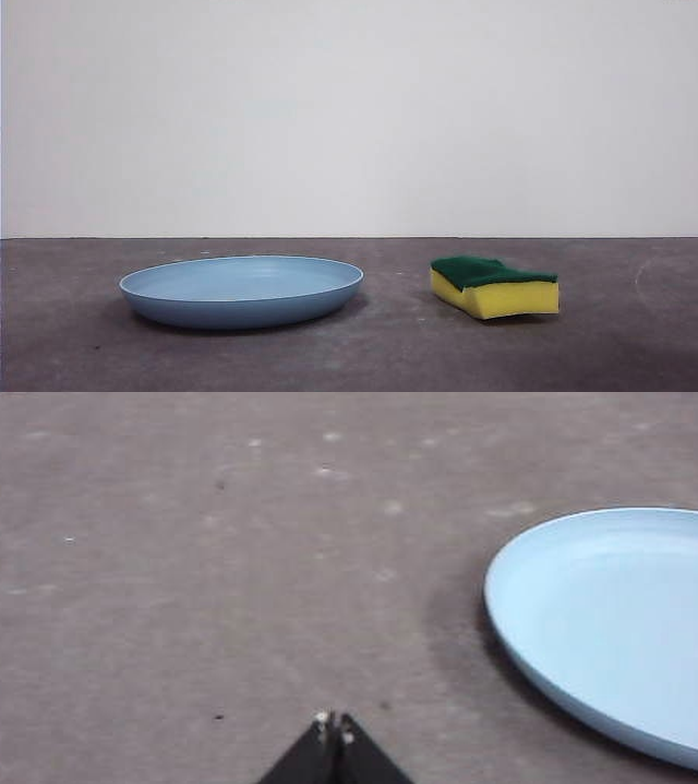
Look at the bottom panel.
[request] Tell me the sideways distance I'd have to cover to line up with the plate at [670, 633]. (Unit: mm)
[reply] Probably 163 mm right.
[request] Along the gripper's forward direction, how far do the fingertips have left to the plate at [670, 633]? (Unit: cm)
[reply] Estimated 19.8 cm.
